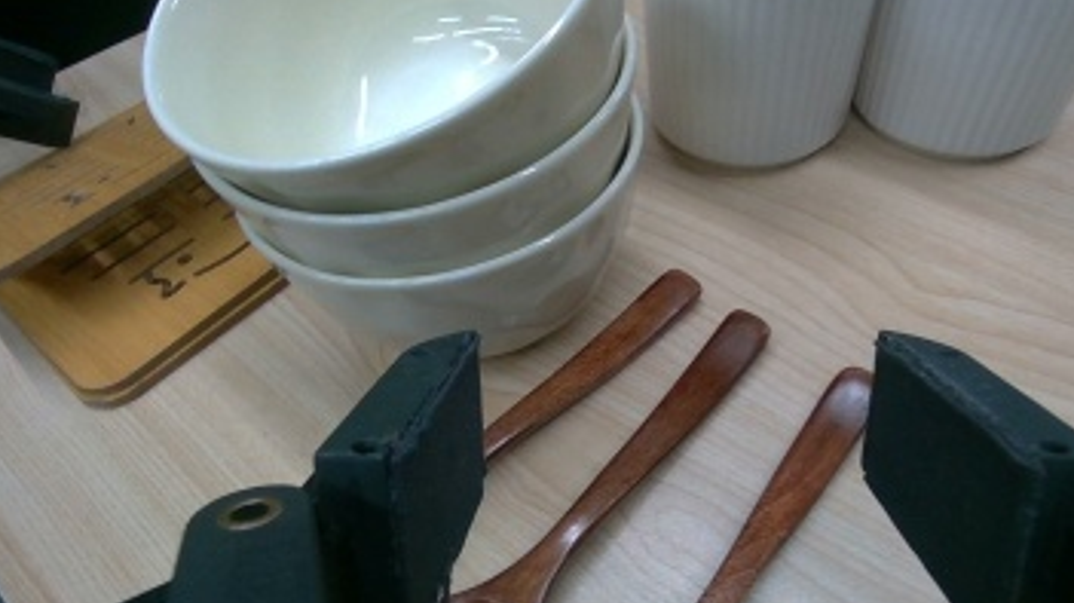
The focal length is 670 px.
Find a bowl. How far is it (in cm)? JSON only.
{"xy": [362, 87], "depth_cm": 21.8}
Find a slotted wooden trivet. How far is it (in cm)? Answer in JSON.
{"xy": [117, 264], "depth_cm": 25.9}
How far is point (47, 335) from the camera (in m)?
0.242
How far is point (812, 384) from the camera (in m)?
0.209
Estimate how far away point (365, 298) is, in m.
0.164
